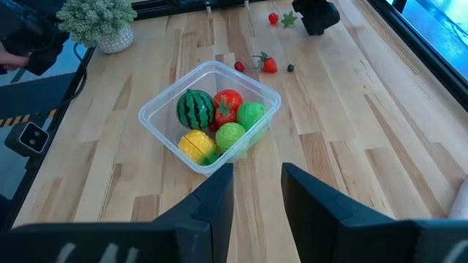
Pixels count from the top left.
Input: Which side of the striped melon would I tap, left or right as seen in the image, to move it farther from the strawberry at (270, 66)?
Options: left | right
Output: right
Input: After the wrist spins the camera half a turn around its viewing axis, where would the striped melon be relative to the strawberry at (270, 66): right or left?
Options: left | right
Output: right
